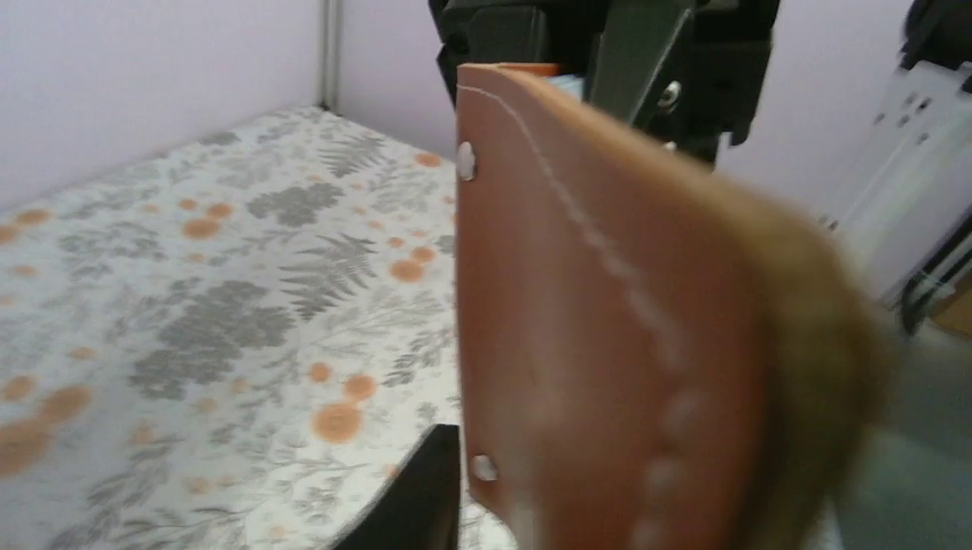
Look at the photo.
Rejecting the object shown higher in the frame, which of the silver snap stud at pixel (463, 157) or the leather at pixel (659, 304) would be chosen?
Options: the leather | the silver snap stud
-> the leather
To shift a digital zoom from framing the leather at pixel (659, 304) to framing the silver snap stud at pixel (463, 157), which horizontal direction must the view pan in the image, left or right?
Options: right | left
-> left
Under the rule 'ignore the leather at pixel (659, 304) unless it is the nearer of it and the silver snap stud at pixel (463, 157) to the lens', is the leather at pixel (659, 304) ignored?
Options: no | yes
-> no
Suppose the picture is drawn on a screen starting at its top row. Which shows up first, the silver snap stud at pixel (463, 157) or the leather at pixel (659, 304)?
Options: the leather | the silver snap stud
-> the silver snap stud
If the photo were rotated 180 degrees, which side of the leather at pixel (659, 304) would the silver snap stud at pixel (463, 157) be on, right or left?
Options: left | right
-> right
